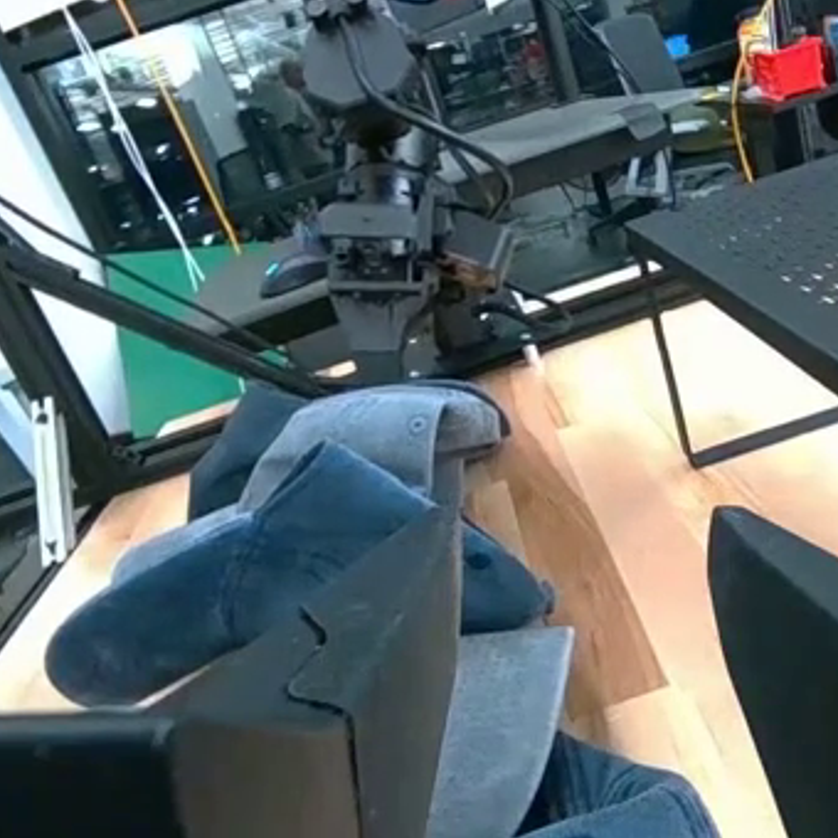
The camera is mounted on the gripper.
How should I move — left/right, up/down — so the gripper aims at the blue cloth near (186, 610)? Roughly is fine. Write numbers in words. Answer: Fifteen centimetres left, fourteen centimetres down.
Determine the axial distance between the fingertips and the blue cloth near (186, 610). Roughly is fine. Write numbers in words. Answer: Eighteen centimetres.
